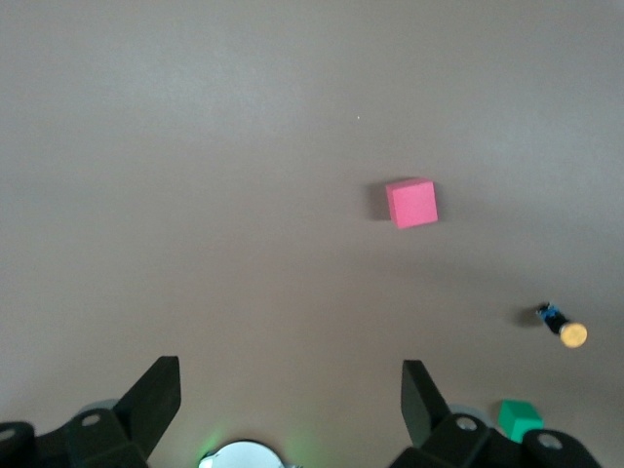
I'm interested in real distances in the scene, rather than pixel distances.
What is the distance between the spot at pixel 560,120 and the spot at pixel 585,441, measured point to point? 60.2 cm
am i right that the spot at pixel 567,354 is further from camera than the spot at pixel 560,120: yes
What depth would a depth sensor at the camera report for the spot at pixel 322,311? 66.3 cm
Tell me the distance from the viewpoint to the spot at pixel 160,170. 60.9 cm
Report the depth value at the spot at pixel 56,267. 65.8 cm
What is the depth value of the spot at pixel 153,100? 58.2 cm
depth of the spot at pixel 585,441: 71.6 cm
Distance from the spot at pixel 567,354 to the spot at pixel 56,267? 92.2 cm
